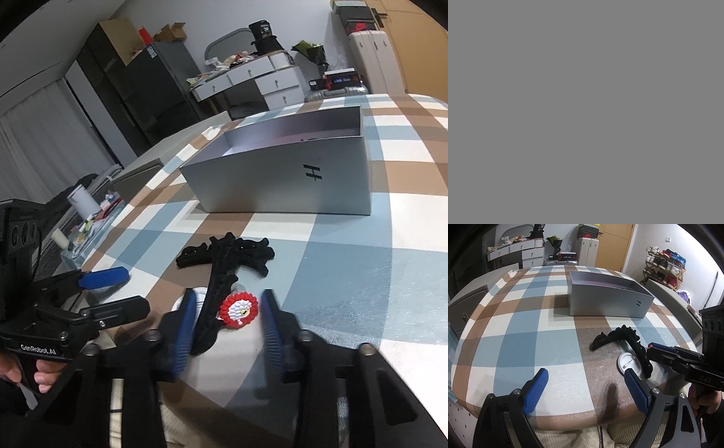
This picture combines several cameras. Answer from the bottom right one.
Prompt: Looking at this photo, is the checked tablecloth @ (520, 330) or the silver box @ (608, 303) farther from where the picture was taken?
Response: the silver box

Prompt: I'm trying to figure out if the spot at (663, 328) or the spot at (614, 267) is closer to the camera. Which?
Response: the spot at (663, 328)

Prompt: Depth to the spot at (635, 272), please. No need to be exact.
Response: 1.73 metres

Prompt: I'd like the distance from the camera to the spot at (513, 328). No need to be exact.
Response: 0.15 metres

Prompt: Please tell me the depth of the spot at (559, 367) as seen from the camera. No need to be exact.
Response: 0.13 metres

